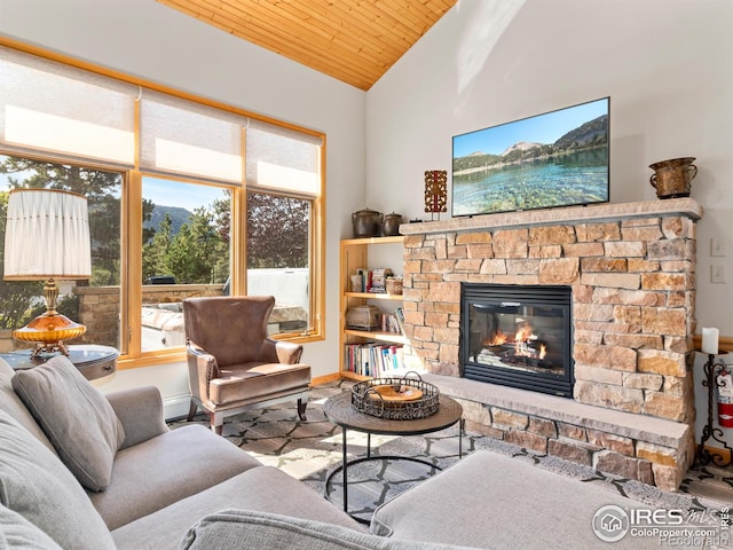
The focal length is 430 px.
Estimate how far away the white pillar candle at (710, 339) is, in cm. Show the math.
Opposite edges: (710, 327), (709, 354)
Real size ≈ 16.0 cm
Size in pixels = √((710 − 709)² + (354 − 327)²) = 27 px
Distance from the camera = focal length × real size ÷ size in pixels = 430 × 16.0 ÷ 27 = 254.8 cm
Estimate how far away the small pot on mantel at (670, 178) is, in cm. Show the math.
Opposite edges: (649, 177), (695, 177)
Real size ≈ 27.7 cm
Size in pixels = 695 − 649 = 46 px
Distance from the camera = focal length × real size ÷ size in pixels = 430 × 27.7 ÷ 46 = 258.9 cm
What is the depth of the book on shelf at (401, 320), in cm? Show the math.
Opposite edges: (399, 307), (404, 336)
Real size ≈ 29.6 cm
Size in pixels = √((404 − 399)² + (336 − 307)²) = 29 px
Distance from the camera = focal length × real size ÷ size in pixels = 430 × 29.6 ÷ 29 = 438.9 cm
